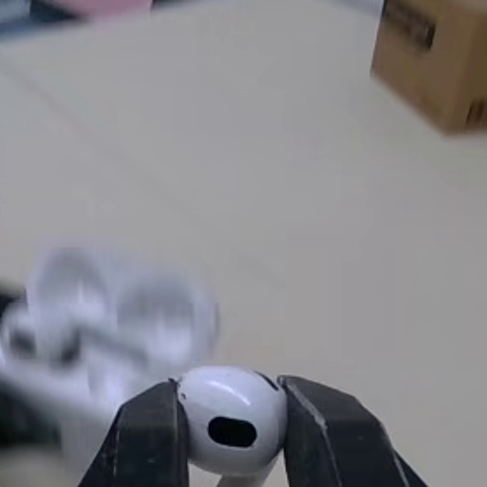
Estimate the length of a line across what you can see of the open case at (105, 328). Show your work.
True size ≈ 4.5 cm
Opposite edges: (32, 407), (162, 268)
Size in the image = √((162 - 32)² + (407 - 268)²) = 190 px
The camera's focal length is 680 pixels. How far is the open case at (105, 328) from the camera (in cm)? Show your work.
Depth = focal length · true size / size in the image = 680 · 4.5 / 190 = 16.1 cm
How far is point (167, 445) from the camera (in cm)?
7.7
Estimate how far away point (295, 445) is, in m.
0.091
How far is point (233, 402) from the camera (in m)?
0.095
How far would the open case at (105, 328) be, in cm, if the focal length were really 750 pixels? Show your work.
Depth = focal length · true size / size in the image = 750 · 4.5 / 190 = 17.8 cm
